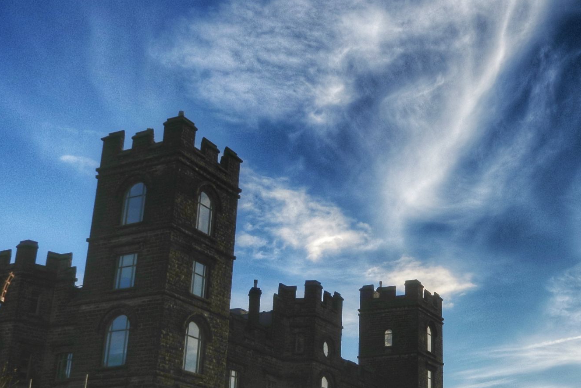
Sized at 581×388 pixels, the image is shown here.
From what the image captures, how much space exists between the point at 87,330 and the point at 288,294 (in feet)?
48.0

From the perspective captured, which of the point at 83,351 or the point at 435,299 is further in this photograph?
the point at 435,299

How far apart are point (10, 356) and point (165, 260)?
9977 mm

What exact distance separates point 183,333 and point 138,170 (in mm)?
6967

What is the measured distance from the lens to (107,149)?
32670 mm

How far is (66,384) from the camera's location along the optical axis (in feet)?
106

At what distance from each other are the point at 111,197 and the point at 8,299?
7.38m

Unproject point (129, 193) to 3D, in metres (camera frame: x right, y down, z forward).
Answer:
(-6.37, 0.01, 31.28)

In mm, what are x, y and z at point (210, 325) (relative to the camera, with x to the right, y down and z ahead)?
(-3110, 5176, 29977)

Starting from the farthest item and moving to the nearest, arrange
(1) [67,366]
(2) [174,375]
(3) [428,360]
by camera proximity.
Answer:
(3) [428,360] > (1) [67,366] > (2) [174,375]

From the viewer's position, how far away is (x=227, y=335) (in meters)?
30.5

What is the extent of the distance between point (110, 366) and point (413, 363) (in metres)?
24.2

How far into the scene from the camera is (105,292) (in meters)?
29.6

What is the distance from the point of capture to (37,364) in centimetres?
3461

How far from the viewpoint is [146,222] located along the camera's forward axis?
2987 cm

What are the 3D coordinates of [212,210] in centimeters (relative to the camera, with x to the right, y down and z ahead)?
(-321, 70, 3211)

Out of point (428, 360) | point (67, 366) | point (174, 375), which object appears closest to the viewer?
point (174, 375)

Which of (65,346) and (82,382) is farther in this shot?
(65,346)

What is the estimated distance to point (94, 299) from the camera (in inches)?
1167

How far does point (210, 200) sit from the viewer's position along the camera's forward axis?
3215cm

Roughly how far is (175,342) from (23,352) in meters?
9.72

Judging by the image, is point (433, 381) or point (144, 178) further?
point (433, 381)

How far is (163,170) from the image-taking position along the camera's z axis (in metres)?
30.5
